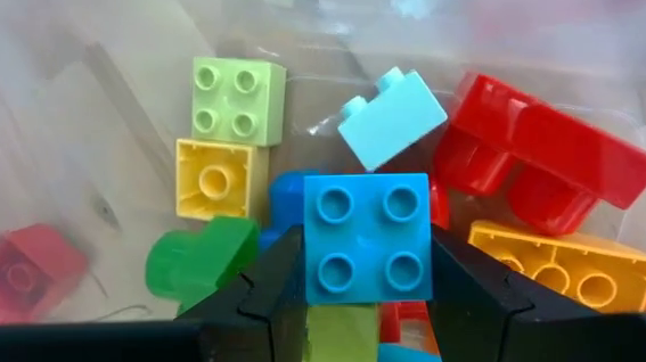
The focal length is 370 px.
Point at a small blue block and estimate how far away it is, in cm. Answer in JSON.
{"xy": [366, 208], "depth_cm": 9.3}
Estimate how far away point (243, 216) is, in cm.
14.6
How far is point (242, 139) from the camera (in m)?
0.143
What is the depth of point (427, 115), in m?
0.122
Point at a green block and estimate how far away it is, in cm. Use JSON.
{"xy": [237, 83], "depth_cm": 13.8}
